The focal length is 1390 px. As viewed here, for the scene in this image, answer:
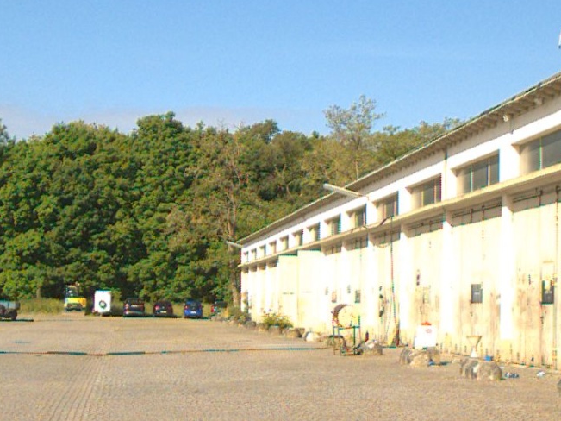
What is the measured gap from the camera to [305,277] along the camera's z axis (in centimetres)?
6241

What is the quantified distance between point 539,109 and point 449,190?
8367 mm

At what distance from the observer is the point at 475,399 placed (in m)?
20.4

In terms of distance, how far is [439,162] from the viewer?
3931 cm

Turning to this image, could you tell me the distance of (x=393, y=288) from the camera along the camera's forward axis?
46664 mm

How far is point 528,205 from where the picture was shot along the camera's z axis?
31139 mm

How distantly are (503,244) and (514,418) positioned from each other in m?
15.3

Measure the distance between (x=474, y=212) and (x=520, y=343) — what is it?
5.19 metres

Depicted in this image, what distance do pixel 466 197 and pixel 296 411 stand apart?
1778 cm

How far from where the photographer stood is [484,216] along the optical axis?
34.9 meters

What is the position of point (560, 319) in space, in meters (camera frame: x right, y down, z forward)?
(5.74, 2.14, 28.79)

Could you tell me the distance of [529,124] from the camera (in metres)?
30.8

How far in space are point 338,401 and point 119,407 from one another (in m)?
3.18

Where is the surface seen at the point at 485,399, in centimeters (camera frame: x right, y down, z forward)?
(298, 263, 2025)

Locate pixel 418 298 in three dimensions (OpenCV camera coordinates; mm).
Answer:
(4208, 2547, 42592)

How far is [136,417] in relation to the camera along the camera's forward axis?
60.1ft

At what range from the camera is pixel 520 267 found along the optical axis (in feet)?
104
